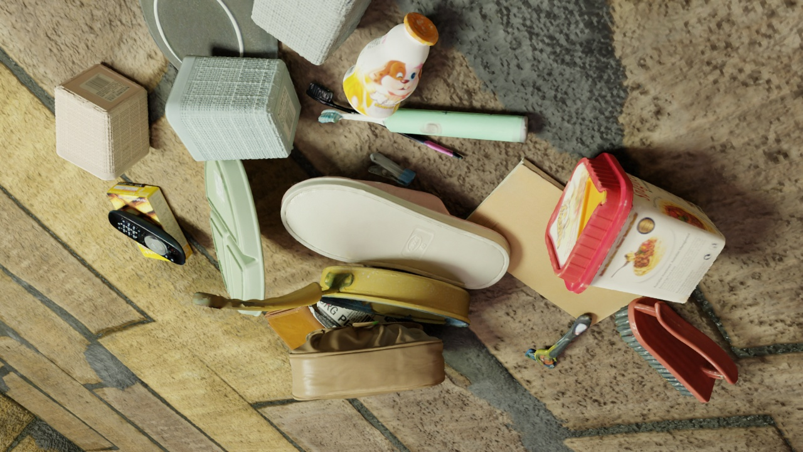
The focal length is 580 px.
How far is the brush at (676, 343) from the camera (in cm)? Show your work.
Edges: (639, 297), (733, 384)
Actual size across the line of sight ≈ 14.3 cm
Apparent size = sqrt((733 - 639)^2 + (384 - 297)^2) = 128 px
Distance = focal length * actual size / apparent size = 580 * 14.3 / 128 = 64.8 cm
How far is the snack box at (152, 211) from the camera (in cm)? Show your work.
Edges: (123, 182), (164, 260)
Actual size across the line of sight ≈ 14.1 cm
Apparent size = sqrt((164 - 123)^2 + (260 - 182)^2) = 88 px
Distance = focal length * actual size / apparent size = 580 * 14.1 / 88 = 92.9 cm
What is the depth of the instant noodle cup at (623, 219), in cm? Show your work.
Edges: (557, 202), (697, 285)
Actual size across the line of sight ≈ 15.3 cm
Apparent size = sqrt((697 - 557)^2 + (285 - 202)^2) = 163 px
Distance = focal length * actual size / apparent size = 580 * 15.3 / 163 = 54.4 cm
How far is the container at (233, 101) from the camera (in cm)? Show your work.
Edges: (165, 107), (300, 107)
Actual size across the line of sight ≈ 14.7 cm
Apparent size = 300 - 165 = 135 px
Distance = focal length * actual size / apparent size = 580 * 14.7 / 135 = 63.2 cm
